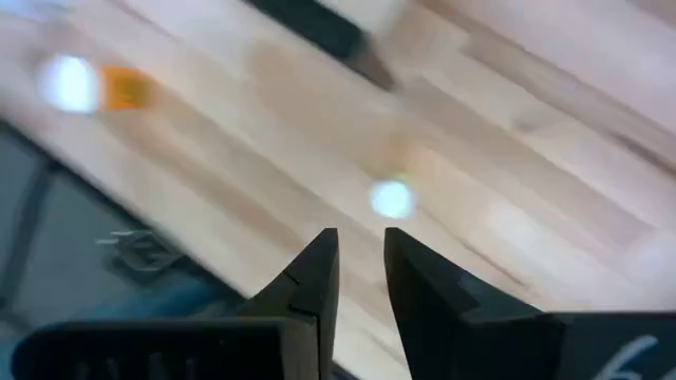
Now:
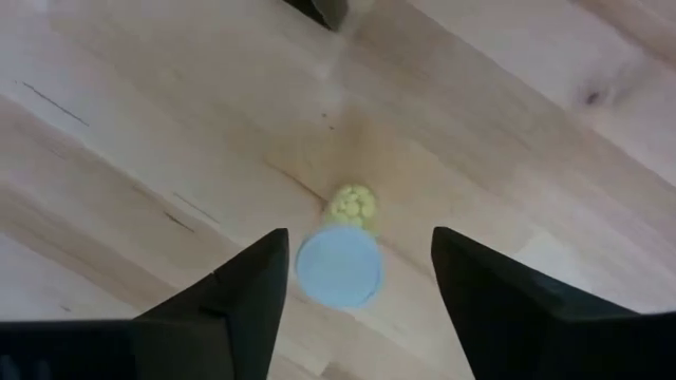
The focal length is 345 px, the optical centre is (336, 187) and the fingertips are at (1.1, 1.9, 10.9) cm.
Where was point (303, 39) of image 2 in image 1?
[372, 95]
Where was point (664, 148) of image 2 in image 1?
[568, 156]
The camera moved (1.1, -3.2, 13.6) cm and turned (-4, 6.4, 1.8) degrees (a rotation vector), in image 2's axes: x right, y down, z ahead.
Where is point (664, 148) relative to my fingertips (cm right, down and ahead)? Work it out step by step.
Same point in image 1: (568, 156)
Lens distortion: small
Without the rotation = (568, 156) rotated by (4, -6.4, -1.8) degrees = (516, 128)
Disparity in x = 516 − 664 = -148 px
Pixels from centre = 516 − 336 = 180 px
Depth = (focal length × move right − pixels from centre × move ahead) ÷ disparity = (345 × 1.1 − 180 × 13.6) ÷ (-148) = (379.5 − 2448) ÷ (-148) = -2068.5 ÷ (-148) = 14.0 cm
Right of the camera ≈ 13.5 cm
Down from the camera ≈ -1.6 cm
From the fingertips = (right, down, depth) − fingertips = (13.5, -1.6, 14.0) − (1.1, 1.9, 10.9) = (12.4, -3.5, 3.1) cm
Between the fingers? no
